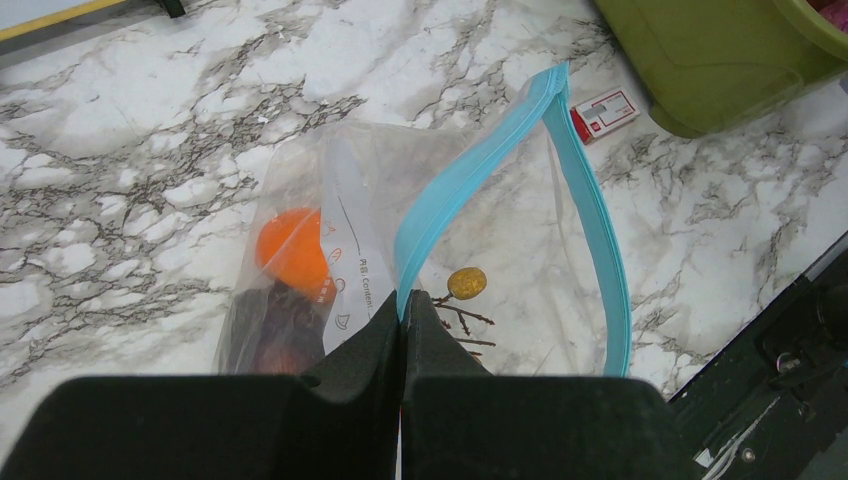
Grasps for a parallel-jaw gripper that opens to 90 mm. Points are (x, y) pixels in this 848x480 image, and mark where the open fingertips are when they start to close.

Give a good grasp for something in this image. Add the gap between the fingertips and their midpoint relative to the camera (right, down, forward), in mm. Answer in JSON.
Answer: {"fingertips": [[459, 256], [471, 311]], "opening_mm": 47, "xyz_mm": [31, 32, 363]}

